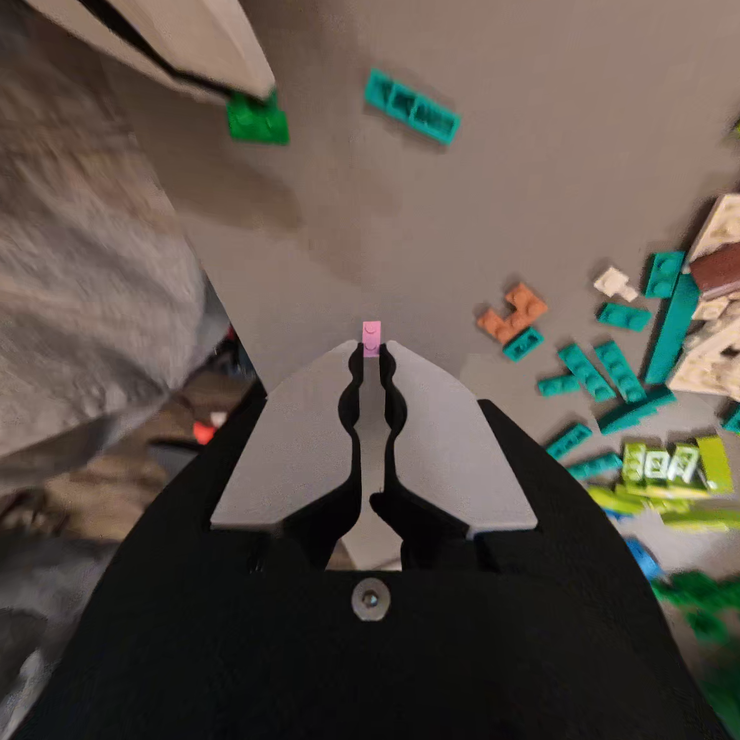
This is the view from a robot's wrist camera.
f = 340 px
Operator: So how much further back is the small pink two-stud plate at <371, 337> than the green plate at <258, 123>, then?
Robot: 4.5cm
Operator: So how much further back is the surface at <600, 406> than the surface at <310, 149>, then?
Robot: 2.8cm
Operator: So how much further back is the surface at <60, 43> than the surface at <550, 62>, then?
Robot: 7.8cm
